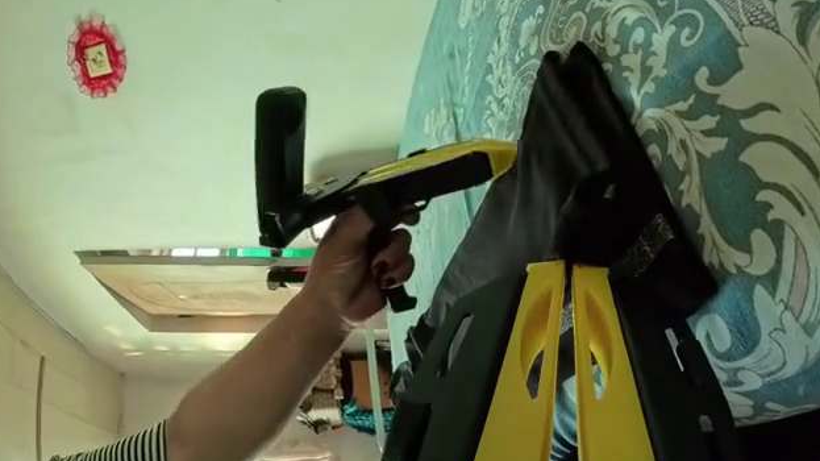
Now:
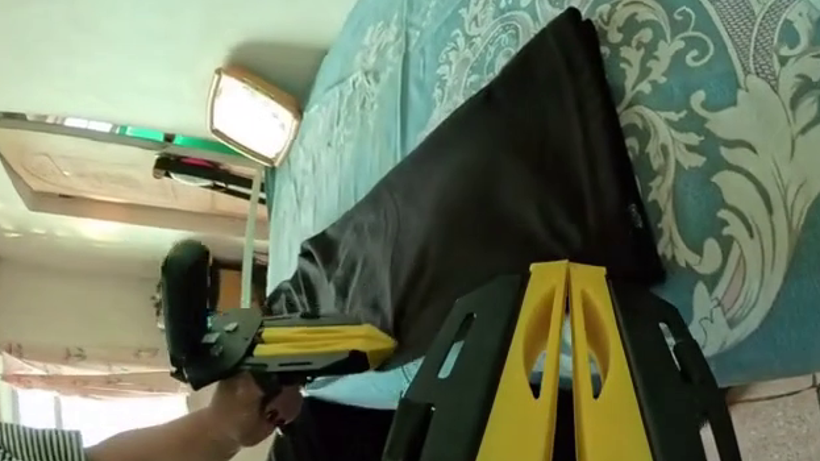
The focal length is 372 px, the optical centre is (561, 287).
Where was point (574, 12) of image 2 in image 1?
[570, 41]
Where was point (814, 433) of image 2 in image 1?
out of view
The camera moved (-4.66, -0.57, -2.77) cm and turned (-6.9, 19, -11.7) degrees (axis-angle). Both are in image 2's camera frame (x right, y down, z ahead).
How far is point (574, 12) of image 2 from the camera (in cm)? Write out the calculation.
In image 1: (570, 41)
Lens distortion: too large to triangulate
Depth ≈ 28.1 cm
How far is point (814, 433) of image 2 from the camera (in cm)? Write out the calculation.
In image 1: out of view, so can't triangulate
Depth ≈ 76.6 cm
